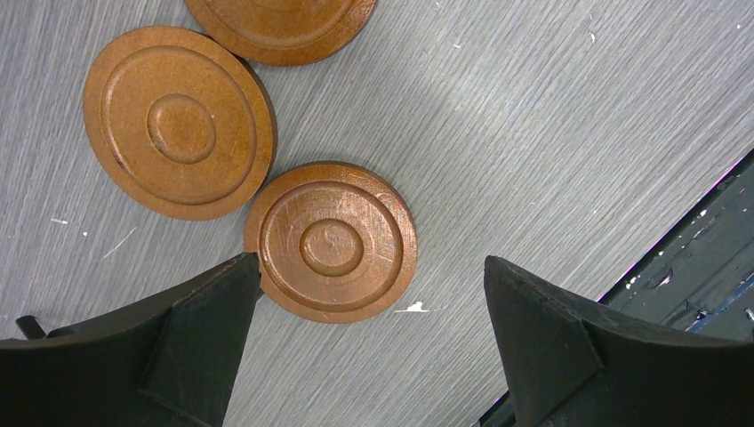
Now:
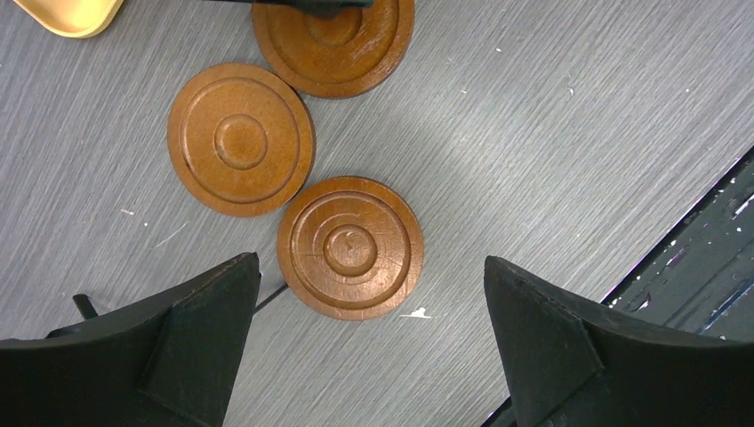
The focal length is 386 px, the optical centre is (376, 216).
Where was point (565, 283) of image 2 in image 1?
[578, 265]
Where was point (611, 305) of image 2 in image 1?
[628, 285]
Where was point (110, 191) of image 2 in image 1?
[32, 199]
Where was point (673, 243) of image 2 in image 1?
[703, 213]
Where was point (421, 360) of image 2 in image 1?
[420, 354]
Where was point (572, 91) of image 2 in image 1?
[593, 37]
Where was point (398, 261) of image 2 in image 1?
[389, 257]
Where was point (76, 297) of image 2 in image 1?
[19, 320]
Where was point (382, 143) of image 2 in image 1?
[359, 118]
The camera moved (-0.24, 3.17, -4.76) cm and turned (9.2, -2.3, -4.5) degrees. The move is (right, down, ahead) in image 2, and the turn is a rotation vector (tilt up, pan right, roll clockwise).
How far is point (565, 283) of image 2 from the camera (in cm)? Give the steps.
In image 1: (578, 265)
Lens distortion: small
With the camera's turn undone = (578, 265) rotated by (-9.2, 2.3, 4.5) degrees = (599, 349)
Parallax in y = 349 - 283 = 66 px
Pixels from centre = 349 - 216 = 133 px
Depth = (focal length * move down - pixels from centre * move ahead) / parallax = (386 * 3.17 - 133 * (-4.76)) / 66 = (1223.62 - (-633.08)) / 66 = 1856.7 / 66 = 28.1 cm
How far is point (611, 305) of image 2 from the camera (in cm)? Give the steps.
In image 1: (628, 285)
Lens distortion: small
With the camera's turn undone = (628, 285) rotated by (-9.2, 2.3, 4.5) degrees = (654, 377)
Parallax in y = 377 - 305 = 72 px
Pixels from centre = 377 - 216 = 161 px
Depth = (focal length * move down - pixels from centre * move ahead) / parallax = (386 * 3.17 - 161 * (-4.76)) / 72 = (1223.62 - (-766.36)) / 72 = 1989.98 / 72 = 27.6 cm
